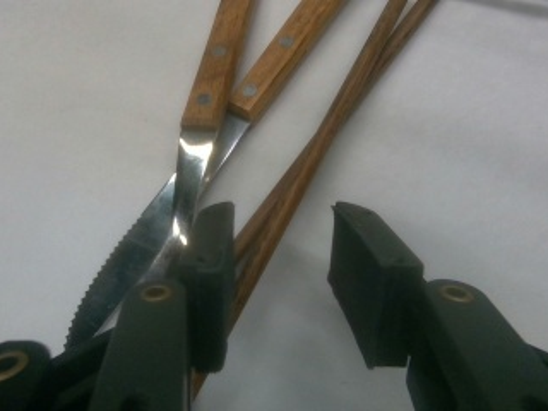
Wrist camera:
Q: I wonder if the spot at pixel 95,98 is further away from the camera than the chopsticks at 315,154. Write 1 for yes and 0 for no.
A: 1
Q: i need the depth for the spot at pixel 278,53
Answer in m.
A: 0.154m
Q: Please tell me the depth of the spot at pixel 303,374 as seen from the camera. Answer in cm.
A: 11.3cm
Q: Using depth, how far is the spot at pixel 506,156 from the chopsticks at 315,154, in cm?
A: 6.8cm
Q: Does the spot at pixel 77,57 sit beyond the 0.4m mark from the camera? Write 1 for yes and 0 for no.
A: 0
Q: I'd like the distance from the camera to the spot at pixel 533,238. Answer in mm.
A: 126mm
